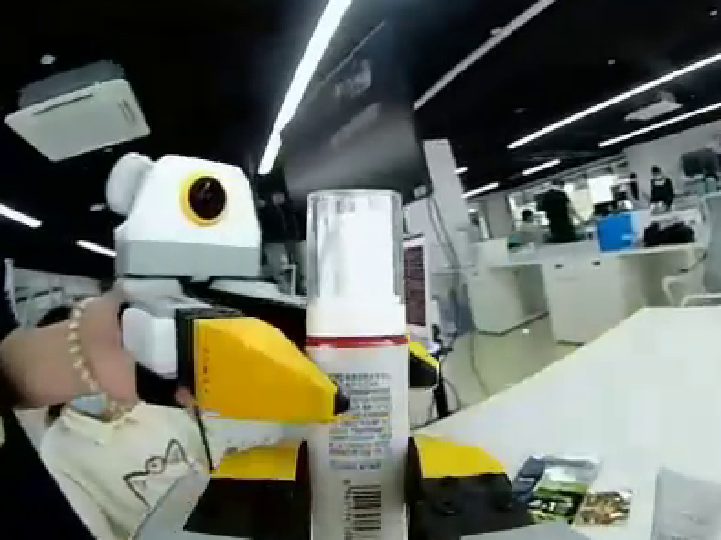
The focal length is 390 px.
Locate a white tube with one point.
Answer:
[683, 535]

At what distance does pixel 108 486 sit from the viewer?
1.793ft

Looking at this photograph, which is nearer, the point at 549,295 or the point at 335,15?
the point at 335,15

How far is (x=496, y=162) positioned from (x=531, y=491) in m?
5.682

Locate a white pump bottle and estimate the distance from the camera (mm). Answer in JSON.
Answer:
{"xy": [357, 396], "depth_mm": 99}

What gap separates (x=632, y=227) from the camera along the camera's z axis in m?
2.348

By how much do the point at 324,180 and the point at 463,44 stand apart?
280.6 cm

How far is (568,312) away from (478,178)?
3.217m

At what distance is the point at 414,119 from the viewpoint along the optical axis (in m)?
0.636

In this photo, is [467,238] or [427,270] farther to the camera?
[467,238]

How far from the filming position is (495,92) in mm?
3892

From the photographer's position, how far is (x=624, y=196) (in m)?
4.749

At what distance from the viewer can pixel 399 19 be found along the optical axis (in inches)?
98.09

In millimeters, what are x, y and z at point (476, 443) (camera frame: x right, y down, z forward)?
(197, 296, 591)

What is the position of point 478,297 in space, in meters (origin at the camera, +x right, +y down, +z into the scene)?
(1.231, 0.287, 3.912)

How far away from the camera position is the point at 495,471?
0.083 metres

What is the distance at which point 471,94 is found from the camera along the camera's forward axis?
12.928 ft

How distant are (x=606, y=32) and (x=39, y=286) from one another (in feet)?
24.380

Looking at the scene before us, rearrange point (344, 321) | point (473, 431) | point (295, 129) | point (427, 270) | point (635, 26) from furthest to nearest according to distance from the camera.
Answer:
point (635, 26) → point (295, 129) → point (427, 270) → point (473, 431) → point (344, 321)
